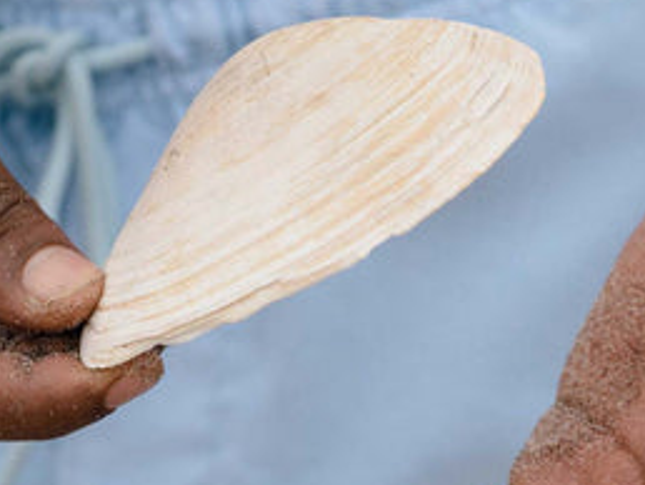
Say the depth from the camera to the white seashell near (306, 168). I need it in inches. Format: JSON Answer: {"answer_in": 16.6}
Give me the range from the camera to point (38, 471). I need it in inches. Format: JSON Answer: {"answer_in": 21.7}
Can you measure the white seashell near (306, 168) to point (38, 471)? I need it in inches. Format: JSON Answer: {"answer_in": 6.4}
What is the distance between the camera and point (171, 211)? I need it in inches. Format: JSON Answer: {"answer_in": 17.0}
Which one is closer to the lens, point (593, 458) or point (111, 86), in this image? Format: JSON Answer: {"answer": "point (593, 458)"}
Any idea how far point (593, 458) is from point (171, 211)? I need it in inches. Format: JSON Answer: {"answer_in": 4.1}
